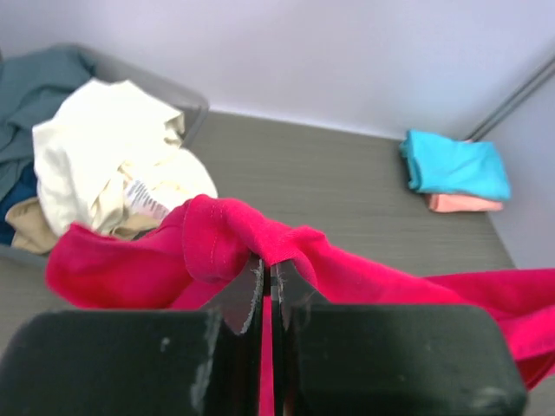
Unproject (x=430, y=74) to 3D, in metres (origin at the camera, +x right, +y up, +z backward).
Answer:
(0.368, 0.328, -0.815)

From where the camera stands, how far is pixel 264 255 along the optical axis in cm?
12.5

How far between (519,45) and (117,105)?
0.89 m

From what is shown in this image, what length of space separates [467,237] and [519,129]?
340mm

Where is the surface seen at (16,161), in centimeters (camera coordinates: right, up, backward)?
(-38.9, 7.2, -50.0)

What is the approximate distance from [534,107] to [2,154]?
45.05 inches

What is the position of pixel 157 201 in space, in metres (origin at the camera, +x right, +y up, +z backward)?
(-0.176, 0.012, -0.494)

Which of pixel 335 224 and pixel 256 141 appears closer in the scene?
pixel 335 224

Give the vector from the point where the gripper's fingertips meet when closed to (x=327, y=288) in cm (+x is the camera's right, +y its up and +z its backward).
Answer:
(2.8, -2.2, -2.5)

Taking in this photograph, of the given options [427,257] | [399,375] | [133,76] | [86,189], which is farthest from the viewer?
[427,257]

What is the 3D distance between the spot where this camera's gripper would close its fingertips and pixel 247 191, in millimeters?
552

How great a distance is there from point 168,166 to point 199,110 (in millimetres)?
235

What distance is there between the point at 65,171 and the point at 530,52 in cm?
101.1

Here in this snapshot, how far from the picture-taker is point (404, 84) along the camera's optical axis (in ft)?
2.73

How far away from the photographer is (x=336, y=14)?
662 millimetres

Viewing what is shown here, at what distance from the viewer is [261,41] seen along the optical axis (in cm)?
68.6

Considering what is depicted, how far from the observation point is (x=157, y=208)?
19.26 inches

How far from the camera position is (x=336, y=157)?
0.84 metres

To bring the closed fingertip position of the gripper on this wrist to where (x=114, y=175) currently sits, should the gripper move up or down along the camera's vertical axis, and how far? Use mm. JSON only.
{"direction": "up", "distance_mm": 68}

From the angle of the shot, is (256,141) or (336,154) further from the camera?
(336,154)

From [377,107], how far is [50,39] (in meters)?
0.73

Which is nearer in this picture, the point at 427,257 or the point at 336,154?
the point at 427,257

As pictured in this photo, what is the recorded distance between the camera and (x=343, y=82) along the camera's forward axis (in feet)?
2.63

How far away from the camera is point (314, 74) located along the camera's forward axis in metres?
0.77

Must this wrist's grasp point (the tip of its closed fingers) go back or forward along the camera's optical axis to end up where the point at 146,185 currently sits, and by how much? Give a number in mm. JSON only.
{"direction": "forward", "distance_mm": 354}

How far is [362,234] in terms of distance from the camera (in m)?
0.73

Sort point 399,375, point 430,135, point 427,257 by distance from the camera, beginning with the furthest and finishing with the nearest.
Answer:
point 430,135 > point 427,257 > point 399,375
